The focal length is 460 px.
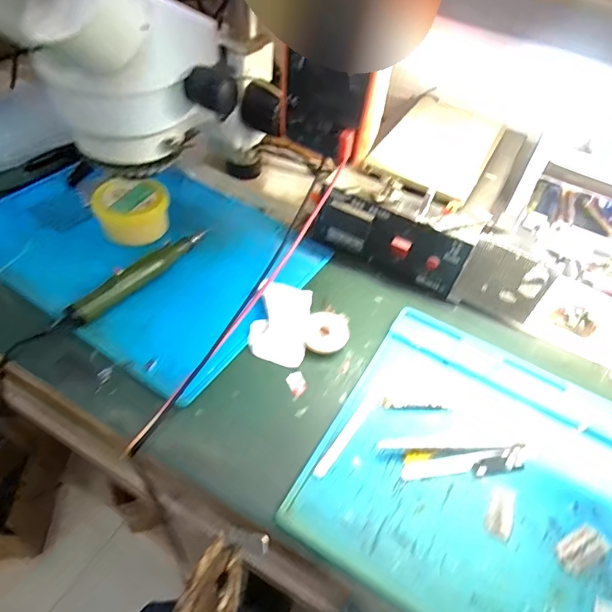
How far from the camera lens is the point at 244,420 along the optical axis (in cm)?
38.3

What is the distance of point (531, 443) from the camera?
38.8cm

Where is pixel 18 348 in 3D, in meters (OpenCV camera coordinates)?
(-0.250, 0.037, 0.401)

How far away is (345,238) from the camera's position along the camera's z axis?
1.642ft

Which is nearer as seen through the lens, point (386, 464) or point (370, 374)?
point (386, 464)

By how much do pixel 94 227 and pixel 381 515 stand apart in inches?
16.35

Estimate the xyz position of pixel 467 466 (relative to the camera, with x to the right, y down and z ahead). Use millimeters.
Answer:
(130, 129, 371)

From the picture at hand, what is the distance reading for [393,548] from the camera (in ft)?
1.071

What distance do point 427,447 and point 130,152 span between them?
33.9cm

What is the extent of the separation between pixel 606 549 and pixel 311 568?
23.6 centimetres

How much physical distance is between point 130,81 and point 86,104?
0.043 m

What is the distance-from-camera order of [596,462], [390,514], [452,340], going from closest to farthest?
[390,514] < [596,462] < [452,340]

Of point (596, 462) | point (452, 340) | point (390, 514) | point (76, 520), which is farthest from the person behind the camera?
point (76, 520)

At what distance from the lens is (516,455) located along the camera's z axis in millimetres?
380

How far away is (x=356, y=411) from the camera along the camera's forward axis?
0.395 metres

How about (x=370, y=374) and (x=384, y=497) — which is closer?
(x=384, y=497)

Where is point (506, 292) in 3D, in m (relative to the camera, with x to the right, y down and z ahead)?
(0.202, -0.014, 0.465)

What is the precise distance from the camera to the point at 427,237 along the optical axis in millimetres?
450

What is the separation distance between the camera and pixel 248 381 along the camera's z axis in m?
0.408

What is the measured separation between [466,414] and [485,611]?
145 millimetres

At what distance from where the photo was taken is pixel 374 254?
0.499 meters

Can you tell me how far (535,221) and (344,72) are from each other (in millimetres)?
364
